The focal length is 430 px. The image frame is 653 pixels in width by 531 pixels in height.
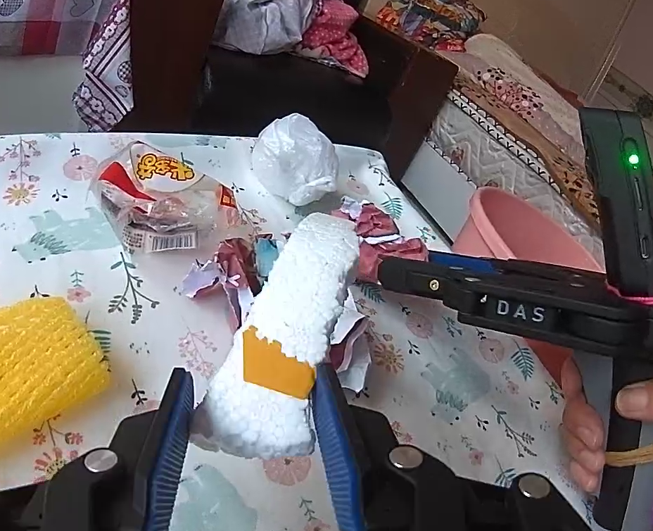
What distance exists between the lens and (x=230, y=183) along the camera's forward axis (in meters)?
0.302

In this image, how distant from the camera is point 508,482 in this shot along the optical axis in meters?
0.211

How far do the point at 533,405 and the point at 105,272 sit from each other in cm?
28.3

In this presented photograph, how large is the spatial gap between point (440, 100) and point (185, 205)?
3.958 feet

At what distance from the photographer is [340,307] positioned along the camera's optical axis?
136 millimetres

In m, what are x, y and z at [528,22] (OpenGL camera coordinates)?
(1.153, 1.292, -1.913)

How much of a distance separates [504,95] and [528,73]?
0.761 feet

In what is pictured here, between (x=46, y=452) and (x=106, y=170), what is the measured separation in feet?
0.423

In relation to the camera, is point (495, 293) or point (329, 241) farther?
point (495, 293)

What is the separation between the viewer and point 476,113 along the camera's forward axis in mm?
1165

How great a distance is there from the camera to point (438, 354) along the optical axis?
268mm

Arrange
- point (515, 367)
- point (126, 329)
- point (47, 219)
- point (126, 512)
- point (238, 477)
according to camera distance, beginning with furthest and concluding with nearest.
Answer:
point (515, 367) > point (47, 219) > point (126, 329) > point (238, 477) > point (126, 512)

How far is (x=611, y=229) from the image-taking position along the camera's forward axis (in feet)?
0.520

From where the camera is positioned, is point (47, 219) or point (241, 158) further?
point (241, 158)

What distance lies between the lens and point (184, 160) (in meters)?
0.290

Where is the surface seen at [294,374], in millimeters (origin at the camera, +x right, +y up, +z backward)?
(-9, -31, -120)

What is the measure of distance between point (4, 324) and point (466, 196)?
4.087 ft

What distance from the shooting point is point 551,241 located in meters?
0.478

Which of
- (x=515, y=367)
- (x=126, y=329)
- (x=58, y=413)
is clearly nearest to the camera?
(x=58, y=413)

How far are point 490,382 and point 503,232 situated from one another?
0.826 ft

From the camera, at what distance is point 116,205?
0.192 m

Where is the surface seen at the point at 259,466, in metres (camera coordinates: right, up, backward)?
(-0.026, -0.084, -0.165)

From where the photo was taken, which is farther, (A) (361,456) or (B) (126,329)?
(B) (126,329)
